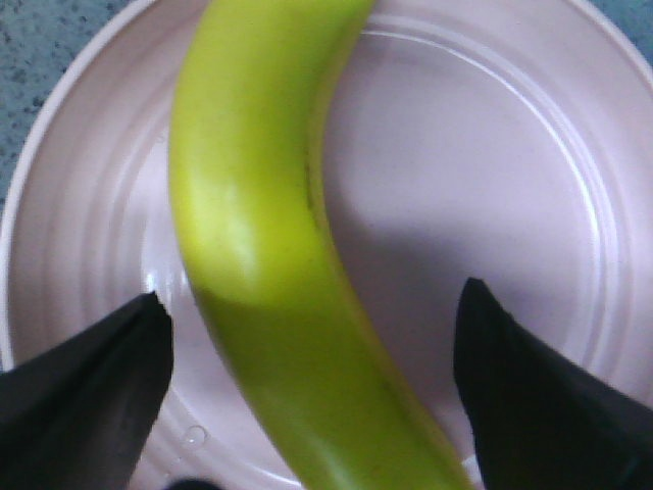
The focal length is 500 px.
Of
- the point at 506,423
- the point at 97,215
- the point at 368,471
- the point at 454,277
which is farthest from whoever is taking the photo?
the point at 454,277

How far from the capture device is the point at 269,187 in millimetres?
113

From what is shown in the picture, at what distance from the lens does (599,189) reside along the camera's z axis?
15.2 cm

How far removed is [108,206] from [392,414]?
0.092 m

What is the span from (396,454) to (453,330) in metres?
0.052

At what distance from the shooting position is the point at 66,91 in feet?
0.424

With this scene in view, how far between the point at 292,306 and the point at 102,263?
6.2cm

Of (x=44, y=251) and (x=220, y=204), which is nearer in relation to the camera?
(x=220, y=204)

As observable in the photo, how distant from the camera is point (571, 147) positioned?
0.499ft

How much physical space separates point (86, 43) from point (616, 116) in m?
0.158

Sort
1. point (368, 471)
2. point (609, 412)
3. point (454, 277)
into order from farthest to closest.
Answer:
point (454, 277), point (368, 471), point (609, 412)

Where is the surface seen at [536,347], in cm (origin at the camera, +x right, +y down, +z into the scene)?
(3.7, 2.2, 8.9)

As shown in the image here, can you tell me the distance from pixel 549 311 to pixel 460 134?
62 mm

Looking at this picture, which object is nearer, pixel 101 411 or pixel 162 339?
pixel 101 411

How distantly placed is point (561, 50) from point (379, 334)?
3.85 inches

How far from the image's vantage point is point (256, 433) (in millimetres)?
153

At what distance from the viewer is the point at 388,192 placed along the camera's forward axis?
15.6 cm

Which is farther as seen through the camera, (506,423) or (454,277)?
(454,277)

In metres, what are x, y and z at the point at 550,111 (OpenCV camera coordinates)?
(0.067, -0.033, 0.150)

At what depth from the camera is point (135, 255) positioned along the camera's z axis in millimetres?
145

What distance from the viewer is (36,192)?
0.425 feet

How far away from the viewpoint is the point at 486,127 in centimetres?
15.4

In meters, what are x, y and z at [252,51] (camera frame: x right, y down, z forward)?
(-0.017, -0.038, 0.112)
